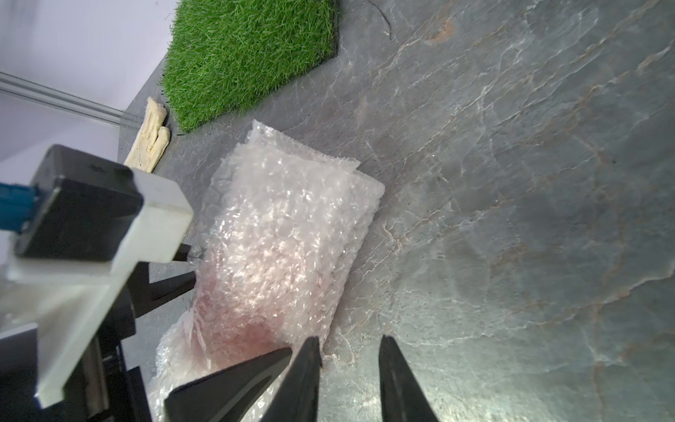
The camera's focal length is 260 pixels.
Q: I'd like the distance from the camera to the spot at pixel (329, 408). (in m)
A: 0.205
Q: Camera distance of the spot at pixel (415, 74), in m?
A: 0.187
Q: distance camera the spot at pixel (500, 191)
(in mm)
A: 147
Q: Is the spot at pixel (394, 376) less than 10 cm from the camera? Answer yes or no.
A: yes
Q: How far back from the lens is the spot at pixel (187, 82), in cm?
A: 35.5
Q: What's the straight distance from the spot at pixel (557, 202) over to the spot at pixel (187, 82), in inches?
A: 16.6
